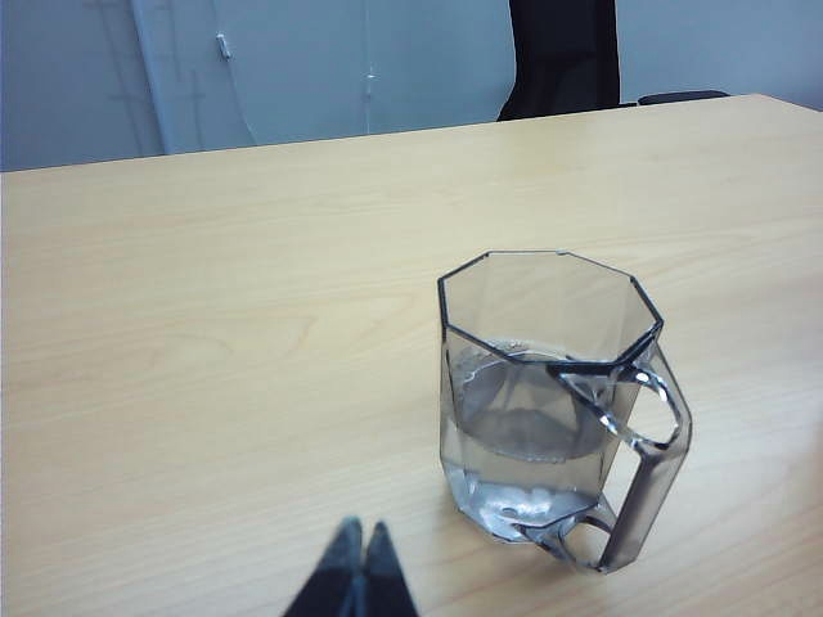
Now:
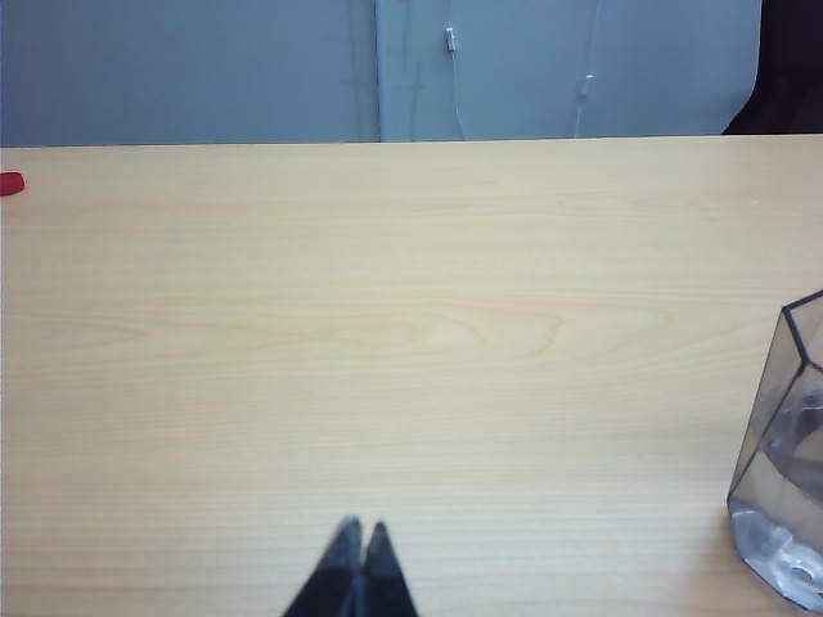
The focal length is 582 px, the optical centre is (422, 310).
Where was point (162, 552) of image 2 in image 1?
out of view
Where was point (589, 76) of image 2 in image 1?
[370, 76]
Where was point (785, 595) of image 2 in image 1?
[493, 533]
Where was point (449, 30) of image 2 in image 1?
[220, 36]
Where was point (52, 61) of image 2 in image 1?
out of view
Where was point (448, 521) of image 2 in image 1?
[181, 547]
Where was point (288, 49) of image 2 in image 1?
[39, 65]
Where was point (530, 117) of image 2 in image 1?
[321, 119]
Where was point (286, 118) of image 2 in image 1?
[48, 141]
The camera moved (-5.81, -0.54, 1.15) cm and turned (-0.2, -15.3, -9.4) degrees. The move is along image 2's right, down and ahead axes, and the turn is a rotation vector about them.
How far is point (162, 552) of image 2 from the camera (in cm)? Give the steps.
In image 1: out of view, so can't triangulate
Depth by eye ≈ 24.2 cm
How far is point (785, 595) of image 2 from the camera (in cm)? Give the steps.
In image 1: (493, 533)
Lens distortion: small
Corrected for the turn = (493, 533) rotated by (0.2, 15.3, 9.4) degrees = (618, 567)
Parallax in x = 618 − 785 = -167 px
Pixels from centre = 618 − 422 = 196 px
Depth = (focal length × move right − pixels from centre × move ahead) / parallax = (582 × (-5.81) − 196 × 1.15) / (-167) = (-3381.42 − 225.4) / (-167) = -3606.82 / (-167) = 21.6 cm
